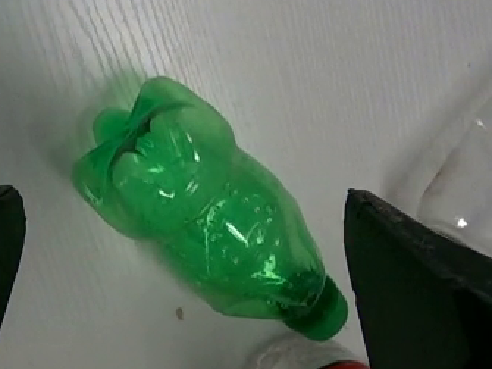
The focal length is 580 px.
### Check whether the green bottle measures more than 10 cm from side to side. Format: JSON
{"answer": false}

